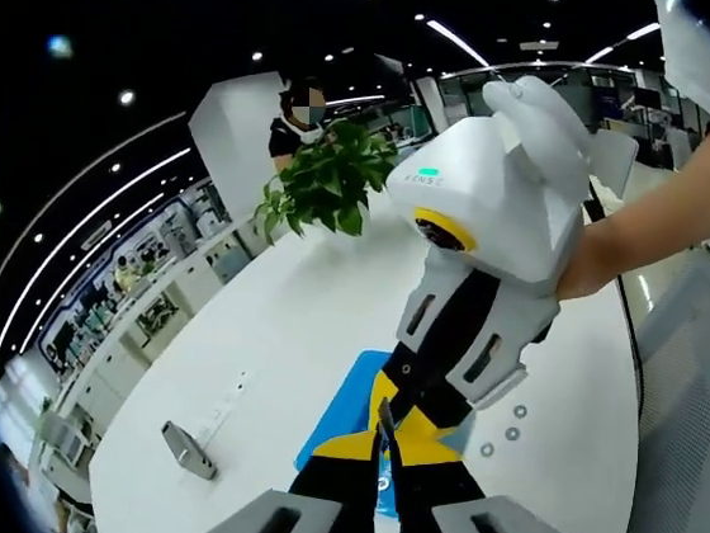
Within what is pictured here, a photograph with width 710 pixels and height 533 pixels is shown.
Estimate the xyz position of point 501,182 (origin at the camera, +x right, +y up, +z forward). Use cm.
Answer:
(4.6, 2.9, 7.4)

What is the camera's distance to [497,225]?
0.08 m

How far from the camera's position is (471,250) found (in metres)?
0.10

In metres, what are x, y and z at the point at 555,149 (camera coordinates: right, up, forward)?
(0.061, 0.040, 0.062)

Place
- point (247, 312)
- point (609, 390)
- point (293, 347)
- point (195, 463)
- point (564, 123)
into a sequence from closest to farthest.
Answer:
point (564, 123) → point (609, 390) → point (195, 463) → point (293, 347) → point (247, 312)

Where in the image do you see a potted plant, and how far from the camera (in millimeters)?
(331, 175), 556 millimeters

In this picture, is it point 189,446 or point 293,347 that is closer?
point 189,446

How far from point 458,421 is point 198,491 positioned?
0.42 meters

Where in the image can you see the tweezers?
(384, 420)

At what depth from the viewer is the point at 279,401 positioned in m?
0.36

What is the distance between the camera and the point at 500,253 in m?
0.08

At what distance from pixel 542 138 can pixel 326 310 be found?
496 millimetres

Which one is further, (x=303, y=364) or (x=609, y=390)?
(x=303, y=364)

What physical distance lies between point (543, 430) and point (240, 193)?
314.9 cm

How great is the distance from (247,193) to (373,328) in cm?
277.1

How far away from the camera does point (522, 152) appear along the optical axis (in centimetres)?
7.2

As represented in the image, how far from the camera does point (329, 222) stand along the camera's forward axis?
24.26 inches

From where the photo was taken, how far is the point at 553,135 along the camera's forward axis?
0.06m

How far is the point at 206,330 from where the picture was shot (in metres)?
0.69
